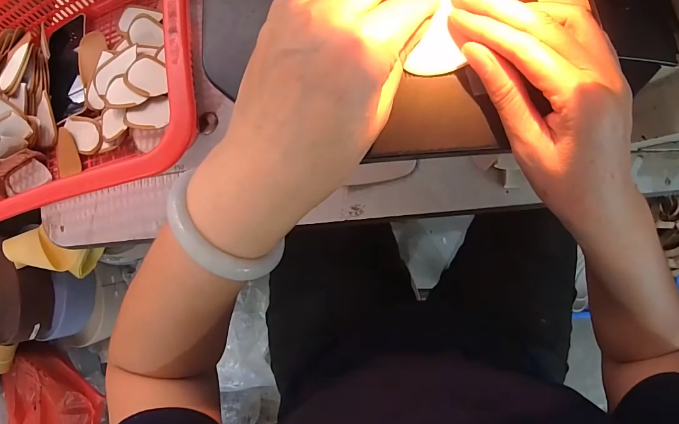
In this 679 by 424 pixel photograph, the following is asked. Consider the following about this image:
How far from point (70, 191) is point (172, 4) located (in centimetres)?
17.7

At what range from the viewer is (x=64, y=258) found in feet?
1.784

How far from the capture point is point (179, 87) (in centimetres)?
26.2

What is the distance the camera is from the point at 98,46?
374 millimetres

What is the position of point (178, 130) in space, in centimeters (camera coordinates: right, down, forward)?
(-11.7, -6.0, 26.1)

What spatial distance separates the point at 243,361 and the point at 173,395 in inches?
24.76

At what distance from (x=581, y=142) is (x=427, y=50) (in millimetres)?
96

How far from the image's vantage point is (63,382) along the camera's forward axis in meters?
0.664

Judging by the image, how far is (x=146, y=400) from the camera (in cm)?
22.6

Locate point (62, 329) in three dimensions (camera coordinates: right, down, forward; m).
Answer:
(-0.608, 0.254, 0.659)

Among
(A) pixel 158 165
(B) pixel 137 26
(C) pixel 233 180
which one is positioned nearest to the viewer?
(C) pixel 233 180

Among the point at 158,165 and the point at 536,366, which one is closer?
the point at 158,165

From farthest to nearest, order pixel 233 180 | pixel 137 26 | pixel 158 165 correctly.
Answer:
1. pixel 137 26
2. pixel 158 165
3. pixel 233 180

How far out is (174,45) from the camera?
261 millimetres

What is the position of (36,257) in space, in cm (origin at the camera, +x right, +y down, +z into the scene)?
(-54.9, 7.8, 53.9)

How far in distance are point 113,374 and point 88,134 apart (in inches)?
10.96

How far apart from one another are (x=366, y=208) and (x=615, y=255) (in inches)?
9.61

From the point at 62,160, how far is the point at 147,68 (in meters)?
0.170

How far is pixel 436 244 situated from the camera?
1.117 m

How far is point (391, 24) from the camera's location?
150 mm

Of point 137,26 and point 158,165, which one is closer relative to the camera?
point 158,165

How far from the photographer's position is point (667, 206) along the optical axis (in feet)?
2.692
